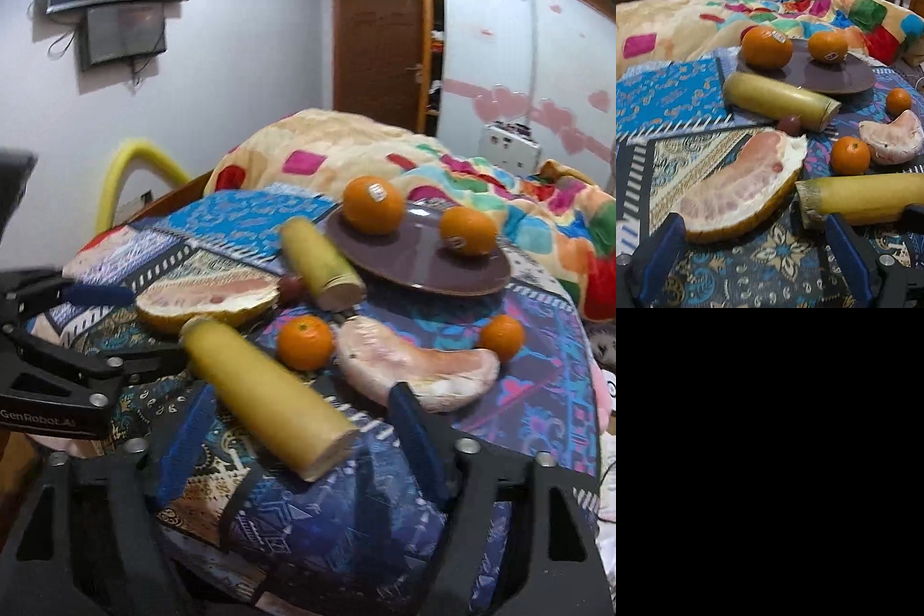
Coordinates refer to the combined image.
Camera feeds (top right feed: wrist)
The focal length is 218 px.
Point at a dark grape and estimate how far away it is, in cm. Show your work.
Location: (789, 125)
Edge pixels: (778, 129), (801, 124)
Apparent size = √((801 − 778)² + (129 − 124)²) = 24 px
Actual size ≈ 2.1 cm
Depth = focal length × actual size / apparent size = 218 × 2.1 / 24 = 19.1 cm
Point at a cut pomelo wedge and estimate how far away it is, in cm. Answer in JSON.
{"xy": [745, 181], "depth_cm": 13.7}
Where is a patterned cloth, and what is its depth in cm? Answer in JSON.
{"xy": [756, 302], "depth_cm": 10.3}
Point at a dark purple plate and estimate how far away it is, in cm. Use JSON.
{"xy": [826, 77], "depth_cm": 27.2}
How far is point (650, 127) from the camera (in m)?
0.203
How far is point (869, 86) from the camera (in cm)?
23.0
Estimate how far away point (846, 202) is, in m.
0.118
